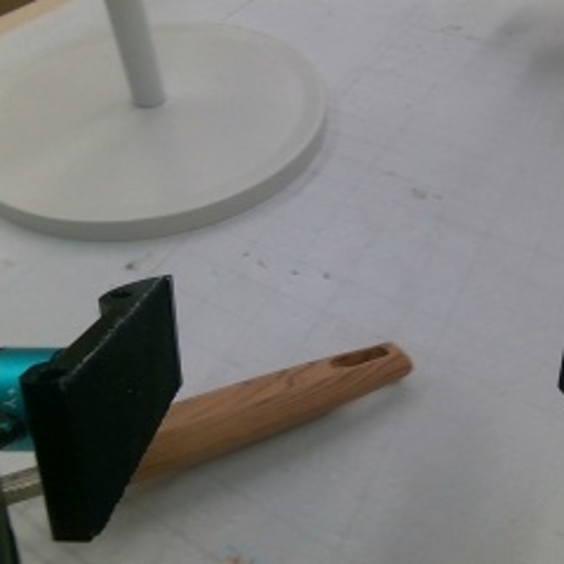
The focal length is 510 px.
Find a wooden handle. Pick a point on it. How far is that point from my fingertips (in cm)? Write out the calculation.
Where the fingertips would meet: pixel (365, 316), depth ≈ 11.4 cm
Wooden handle: pixel (240, 414), depth ≈ 16.2 cm
Forward = object depth - fingertip depth = 16.2 - 11.4 = 4.8 cm
Right of the fingertips ≈ -3.6 cm
Down from the fingertips ≈ 3.5 cm
Total distance = √(forward² + right² + down²) = √(4.8² + (-3.6)² + 3.5²) = 6.9 cm
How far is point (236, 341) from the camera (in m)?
0.205
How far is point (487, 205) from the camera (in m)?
0.260
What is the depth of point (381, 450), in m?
0.177
